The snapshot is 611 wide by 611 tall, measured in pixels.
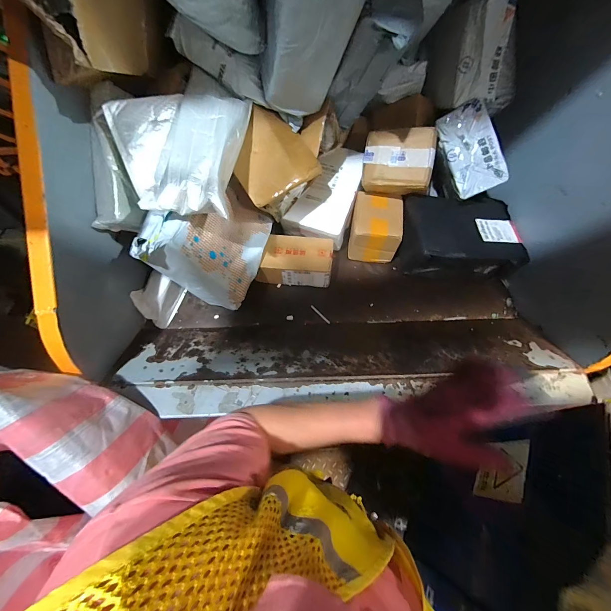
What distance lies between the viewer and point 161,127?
54.7 cm

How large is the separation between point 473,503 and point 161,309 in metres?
0.980

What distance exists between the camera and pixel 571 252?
62.4cm

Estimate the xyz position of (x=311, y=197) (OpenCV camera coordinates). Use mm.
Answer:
(17, -298, 783)

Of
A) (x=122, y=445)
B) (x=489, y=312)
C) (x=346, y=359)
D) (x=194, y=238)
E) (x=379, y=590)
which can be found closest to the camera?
(x=379, y=590)

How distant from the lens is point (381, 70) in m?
0.561

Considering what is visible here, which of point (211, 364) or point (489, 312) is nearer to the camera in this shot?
point (211, 364)

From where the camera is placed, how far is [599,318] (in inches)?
21.80

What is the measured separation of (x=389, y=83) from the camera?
67.6cm

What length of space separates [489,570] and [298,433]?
662mm

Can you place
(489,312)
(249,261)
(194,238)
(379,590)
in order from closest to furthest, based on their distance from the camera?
(379,590) → (194,238) → (249,261) → (489,312)

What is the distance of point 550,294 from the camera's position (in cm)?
67.0

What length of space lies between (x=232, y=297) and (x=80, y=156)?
1.285ft

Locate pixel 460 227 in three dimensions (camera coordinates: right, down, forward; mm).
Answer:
(410, -207, 748)

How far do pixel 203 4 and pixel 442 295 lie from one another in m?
0.770

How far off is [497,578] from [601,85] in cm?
101.8

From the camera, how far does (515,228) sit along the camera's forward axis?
765mm

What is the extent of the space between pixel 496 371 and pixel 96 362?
83.5cm

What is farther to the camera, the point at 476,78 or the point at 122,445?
the point at 476,78

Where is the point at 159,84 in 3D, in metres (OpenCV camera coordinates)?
(-0.318, -0.481, 0.618)

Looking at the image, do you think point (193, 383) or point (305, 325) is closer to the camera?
point (193, 383)

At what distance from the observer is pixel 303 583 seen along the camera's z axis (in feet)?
0.583

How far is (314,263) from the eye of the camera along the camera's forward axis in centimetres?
73.0
